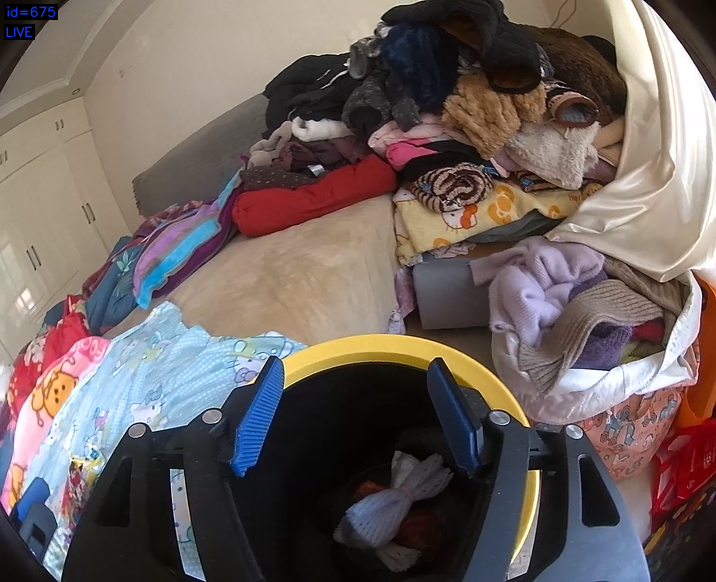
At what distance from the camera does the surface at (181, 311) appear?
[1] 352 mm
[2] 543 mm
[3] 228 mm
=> 2
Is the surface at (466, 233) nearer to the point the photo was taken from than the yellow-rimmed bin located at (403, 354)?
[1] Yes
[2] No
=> 2
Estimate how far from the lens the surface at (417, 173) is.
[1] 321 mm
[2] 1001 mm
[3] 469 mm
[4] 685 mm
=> 4
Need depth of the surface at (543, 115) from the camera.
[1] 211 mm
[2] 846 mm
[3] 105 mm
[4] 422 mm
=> 4
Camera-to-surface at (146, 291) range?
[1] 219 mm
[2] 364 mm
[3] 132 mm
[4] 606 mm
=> 4
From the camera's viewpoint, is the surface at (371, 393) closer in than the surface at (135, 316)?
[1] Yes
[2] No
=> 1
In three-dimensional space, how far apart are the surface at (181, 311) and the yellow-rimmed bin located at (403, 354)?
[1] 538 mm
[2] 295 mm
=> 1
